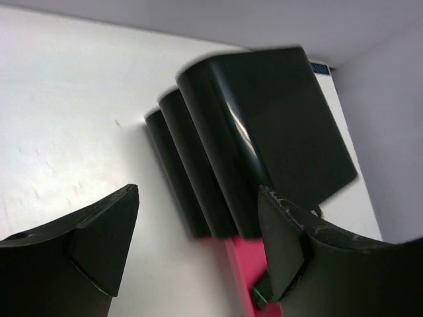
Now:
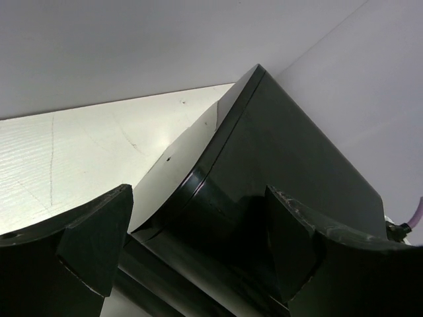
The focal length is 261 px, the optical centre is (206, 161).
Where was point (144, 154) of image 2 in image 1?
hidden
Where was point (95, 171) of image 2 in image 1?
[158, 73]
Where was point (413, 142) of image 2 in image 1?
out of view
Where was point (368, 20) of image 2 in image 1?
out of view
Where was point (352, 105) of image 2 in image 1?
[402, 106]
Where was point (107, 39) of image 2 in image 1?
out of view
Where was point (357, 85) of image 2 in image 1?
[412, 86]
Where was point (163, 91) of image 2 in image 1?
[224, 41]
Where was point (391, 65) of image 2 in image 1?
out of view
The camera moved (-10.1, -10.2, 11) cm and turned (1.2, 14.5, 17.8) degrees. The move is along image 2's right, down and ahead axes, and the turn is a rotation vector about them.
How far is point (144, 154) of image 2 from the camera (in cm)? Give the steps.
In image 1: hidden, so can't triangulate
Depth by eye ≈ 33.6 cm
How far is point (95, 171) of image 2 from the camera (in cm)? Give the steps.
In image 1: (158, 73)
Lens distortion: small
Corrected for the turn = (158, 73) rotated by (-1.2, -14.5, -17.8) degrees = (59, 102)
Disparity in y = 102 − 171 = -69 px
Pixels from centre = 102 − 161 = -59 px
Depth = (focal length × move down − pixels from centre × move ahead) ÷ disparity = (261 × (-10.2) − (-59) × 11) ÷ (-69) = (-2662.2 − (-649)) ÷ (-69) = -2013.2 ÷ (-69) = 29.2 cm
